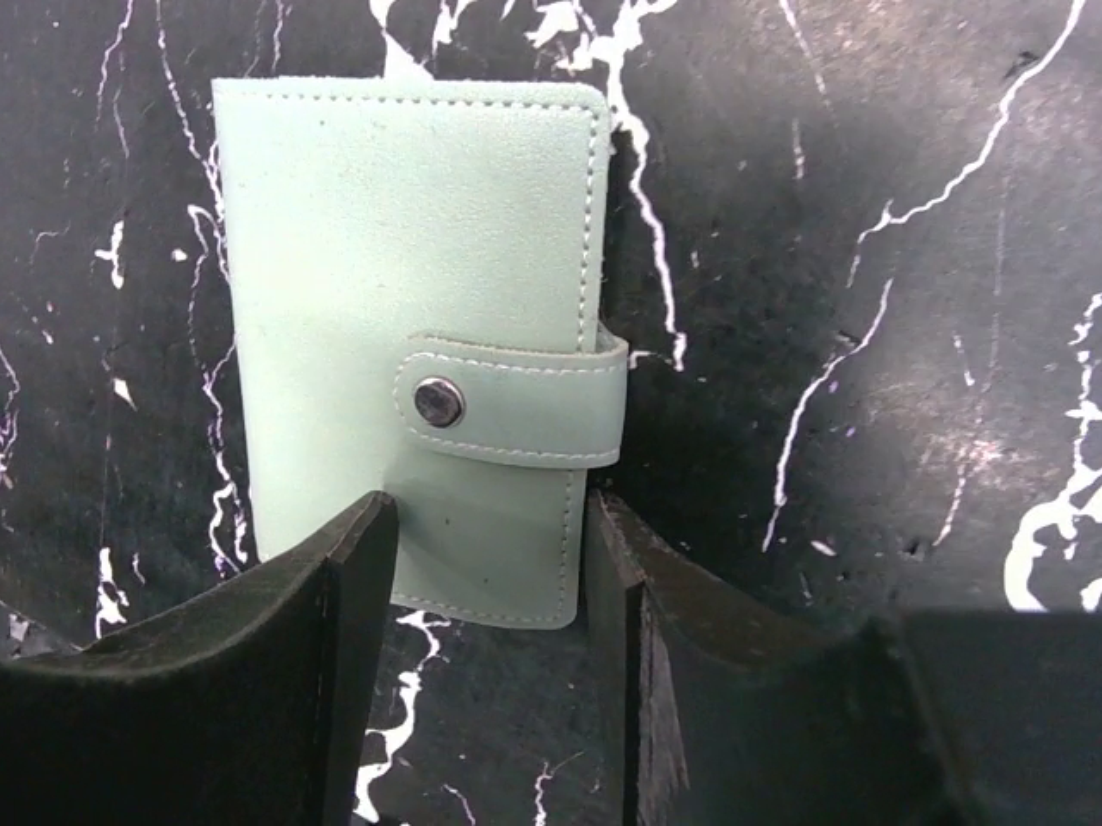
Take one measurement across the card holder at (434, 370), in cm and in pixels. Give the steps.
Physical size ≈ 10.3 cm
Edges: (409, 83), (452, 615)
Size in the image = √((452 - 409)² + (615 - 83)²) = 534 px
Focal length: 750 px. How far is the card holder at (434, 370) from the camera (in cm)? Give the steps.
Depth = focal length · physical size / size in the image = 750 · 10.3 / 534 = 14.5 cm
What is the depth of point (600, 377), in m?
0.128
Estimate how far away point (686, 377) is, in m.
0.138
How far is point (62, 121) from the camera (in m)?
0.169
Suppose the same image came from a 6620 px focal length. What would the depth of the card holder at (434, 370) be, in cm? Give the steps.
Depth = focal length · physical size / size in the image = 6620 · 10.3 / 534 = 127.7 cm
